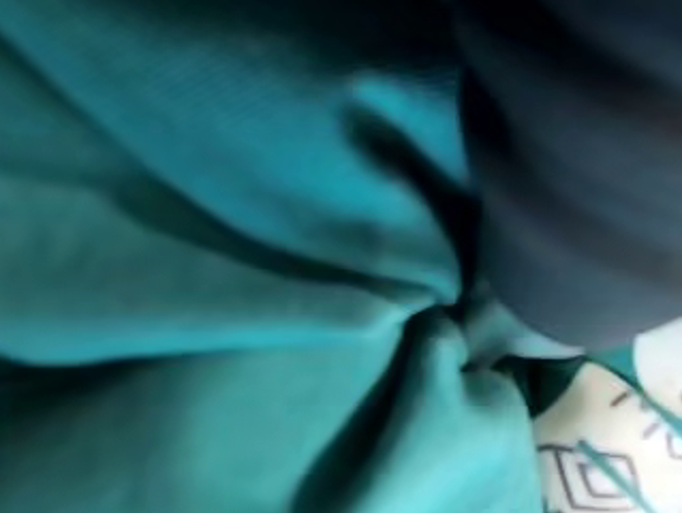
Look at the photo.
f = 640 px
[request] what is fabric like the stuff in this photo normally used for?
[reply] fabric like this is normally used for making things like clothes or covers.
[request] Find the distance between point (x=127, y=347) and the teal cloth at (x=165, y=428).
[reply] approximately 1.2 cm
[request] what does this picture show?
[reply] it's a blurry close-up of folded teal fabric beside a dark rounded object, with a bit of cream patterned surface in the corner.
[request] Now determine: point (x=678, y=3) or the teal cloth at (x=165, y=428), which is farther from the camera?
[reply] the teal cloth at (x=165, y=428)
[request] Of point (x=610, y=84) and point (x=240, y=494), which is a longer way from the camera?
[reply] point (x=240, y=494)
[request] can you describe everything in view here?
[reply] a teal fabric with deep folds fills most of the view, with the creases gathering together near a dark, smooth, rounded shape on the right. in the bottom right corner there's a cream surface with dark line drawings and some green on it. the whole shot is close up and pretty blurry.
